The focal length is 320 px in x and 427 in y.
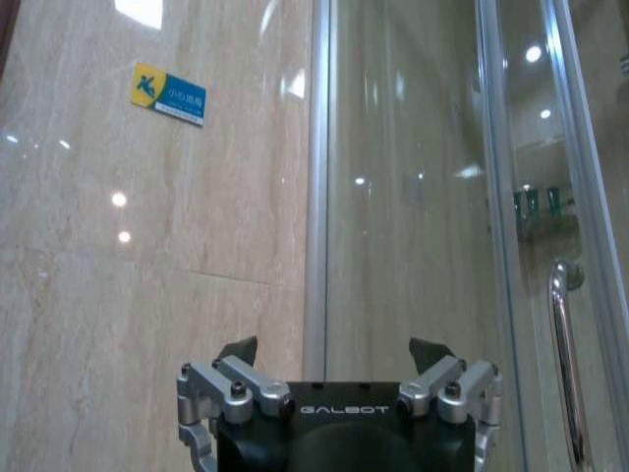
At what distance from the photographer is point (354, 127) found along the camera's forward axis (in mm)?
651

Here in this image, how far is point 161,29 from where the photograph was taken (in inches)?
22.44

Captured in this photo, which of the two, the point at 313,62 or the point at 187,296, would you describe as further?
the point at 313,62

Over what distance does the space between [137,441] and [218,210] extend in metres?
0.29

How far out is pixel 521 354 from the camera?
1.002 feet

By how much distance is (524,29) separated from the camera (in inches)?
14.09

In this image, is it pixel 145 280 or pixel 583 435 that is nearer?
pixel 583 435

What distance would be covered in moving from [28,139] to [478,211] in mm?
602

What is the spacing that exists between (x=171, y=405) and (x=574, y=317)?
1.670ft

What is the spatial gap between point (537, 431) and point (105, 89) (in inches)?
25.93

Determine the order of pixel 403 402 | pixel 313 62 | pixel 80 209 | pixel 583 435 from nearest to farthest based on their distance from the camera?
pixel 403 402, pixel 583 435, pixel 80 209, pixel 313 62

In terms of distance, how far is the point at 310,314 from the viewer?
1.961 ft

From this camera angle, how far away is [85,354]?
43.6cm

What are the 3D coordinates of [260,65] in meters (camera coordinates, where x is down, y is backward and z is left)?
(-0.274, -0.665, 0.119)

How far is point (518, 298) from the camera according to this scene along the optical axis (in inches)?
12.47

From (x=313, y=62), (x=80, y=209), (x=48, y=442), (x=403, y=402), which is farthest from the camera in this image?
(x=313, y=62)

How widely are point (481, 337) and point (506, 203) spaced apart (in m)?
0.11

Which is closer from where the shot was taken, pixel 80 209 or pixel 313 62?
pixel 80 209

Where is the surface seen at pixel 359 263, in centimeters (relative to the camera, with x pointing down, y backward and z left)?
(2.9, -53.9, -7.0)

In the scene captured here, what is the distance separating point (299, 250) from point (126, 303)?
303 millimetres

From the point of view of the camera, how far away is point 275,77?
67.9 cm

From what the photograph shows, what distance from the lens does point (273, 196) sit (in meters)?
0.63

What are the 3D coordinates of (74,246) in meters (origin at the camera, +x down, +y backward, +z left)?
(0.007, -0.451, 0.348)
